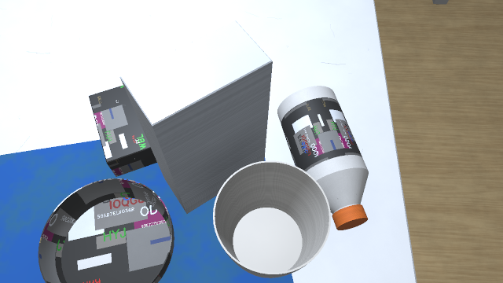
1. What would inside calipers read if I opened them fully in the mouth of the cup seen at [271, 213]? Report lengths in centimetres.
9.1
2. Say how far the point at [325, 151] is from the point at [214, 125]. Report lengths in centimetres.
12.1
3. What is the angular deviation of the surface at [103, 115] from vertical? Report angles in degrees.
90
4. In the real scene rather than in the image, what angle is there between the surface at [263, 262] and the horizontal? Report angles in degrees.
0
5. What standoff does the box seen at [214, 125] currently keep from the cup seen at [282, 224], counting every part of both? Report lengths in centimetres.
2.2
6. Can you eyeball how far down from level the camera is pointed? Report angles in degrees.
61
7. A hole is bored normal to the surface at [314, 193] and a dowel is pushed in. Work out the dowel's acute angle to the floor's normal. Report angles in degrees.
84
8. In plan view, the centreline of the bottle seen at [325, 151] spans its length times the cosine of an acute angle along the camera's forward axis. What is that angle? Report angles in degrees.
16
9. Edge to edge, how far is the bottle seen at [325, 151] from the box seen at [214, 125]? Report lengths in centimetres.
2.6
